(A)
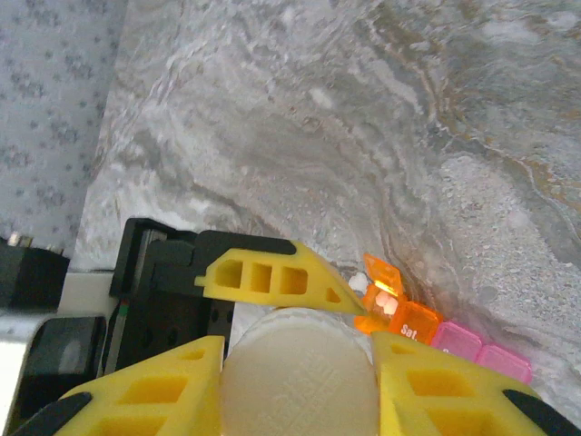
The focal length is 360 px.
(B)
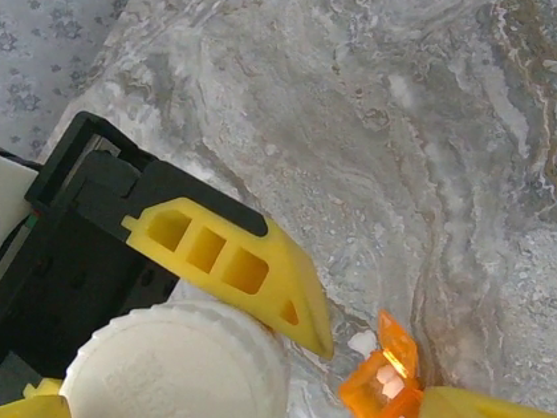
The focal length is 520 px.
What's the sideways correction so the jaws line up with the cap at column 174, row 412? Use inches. left: 0.5
